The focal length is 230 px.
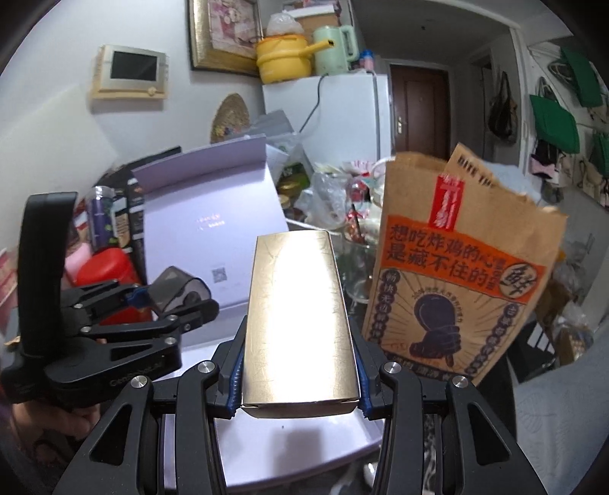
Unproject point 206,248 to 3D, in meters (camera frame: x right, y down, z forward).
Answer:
(-0.133, -0.017, 0.315)

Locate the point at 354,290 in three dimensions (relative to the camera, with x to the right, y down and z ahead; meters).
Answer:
(0.091, 0.050, 0.377)

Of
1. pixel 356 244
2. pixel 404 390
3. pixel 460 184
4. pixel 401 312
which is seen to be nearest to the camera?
pixel 404 390

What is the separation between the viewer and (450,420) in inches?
1.96

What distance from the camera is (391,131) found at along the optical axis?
0.765 metres

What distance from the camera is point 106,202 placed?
0.958 ft

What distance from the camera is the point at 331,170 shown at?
775mm

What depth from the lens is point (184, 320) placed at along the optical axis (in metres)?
0.146

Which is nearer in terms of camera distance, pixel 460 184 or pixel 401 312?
pixel 460 184

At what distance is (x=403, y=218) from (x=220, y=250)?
0.812 feet

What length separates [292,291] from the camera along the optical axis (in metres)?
0.110

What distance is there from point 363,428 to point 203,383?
211mm

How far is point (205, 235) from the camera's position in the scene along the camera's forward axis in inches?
12.60

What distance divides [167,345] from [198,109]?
0.772 m

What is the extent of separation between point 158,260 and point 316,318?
29.4cm

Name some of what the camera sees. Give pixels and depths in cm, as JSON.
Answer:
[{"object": "white fridge", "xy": [342, 110], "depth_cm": 75.3}, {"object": "shiny gold carton", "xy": [297, 316], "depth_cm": 10.0}, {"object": "brown paper takeaway bag", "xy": [456, 266], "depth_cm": 14.5}]

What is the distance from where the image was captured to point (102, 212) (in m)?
0.284

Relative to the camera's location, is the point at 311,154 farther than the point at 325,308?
Yes
